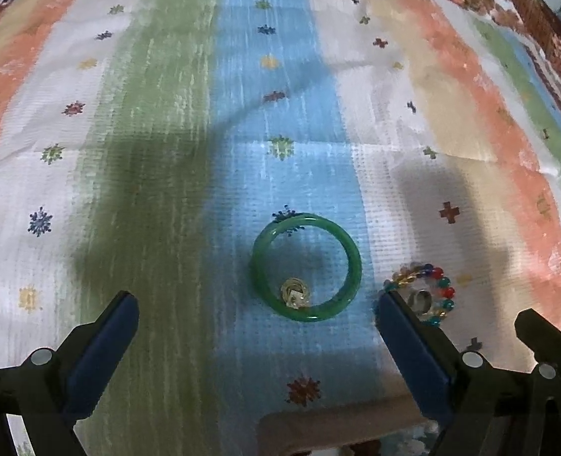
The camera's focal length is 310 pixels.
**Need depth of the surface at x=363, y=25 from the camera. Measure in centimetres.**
Depth: 32.9 centimetres.

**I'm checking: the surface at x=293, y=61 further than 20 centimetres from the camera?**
yes

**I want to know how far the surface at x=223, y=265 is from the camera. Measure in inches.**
7.7 inches.

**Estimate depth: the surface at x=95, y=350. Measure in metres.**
0.072 metres, roughly.

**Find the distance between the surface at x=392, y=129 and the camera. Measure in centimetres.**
I'd estimate 26.0 centimetres.

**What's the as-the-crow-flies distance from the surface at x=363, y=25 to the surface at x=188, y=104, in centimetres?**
It comes to 26.4 centimetres.

